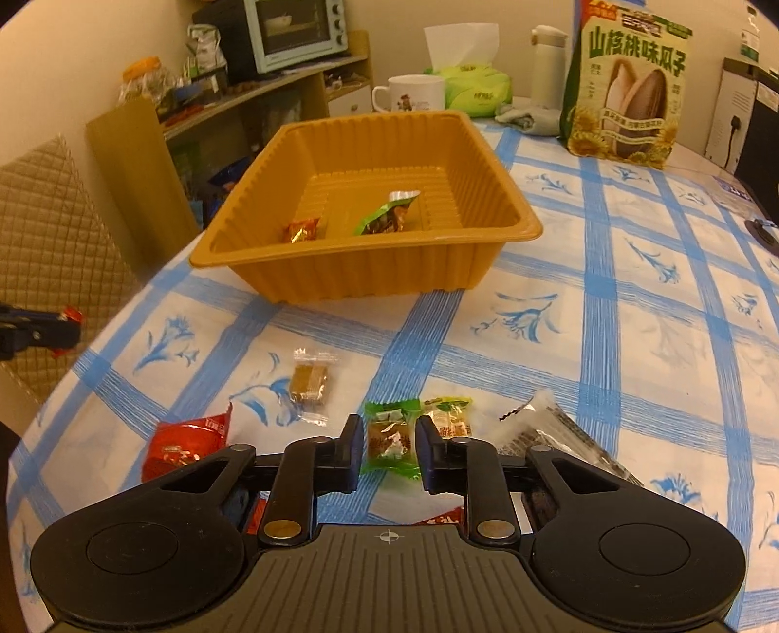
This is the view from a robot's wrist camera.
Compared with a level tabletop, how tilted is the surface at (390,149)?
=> around 74 degrees
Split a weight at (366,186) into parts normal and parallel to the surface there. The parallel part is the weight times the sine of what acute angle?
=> around 1 degree
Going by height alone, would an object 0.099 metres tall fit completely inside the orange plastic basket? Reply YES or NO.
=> NO
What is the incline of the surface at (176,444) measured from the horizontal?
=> around 4 degrees
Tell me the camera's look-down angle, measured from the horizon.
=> around 46 degrees
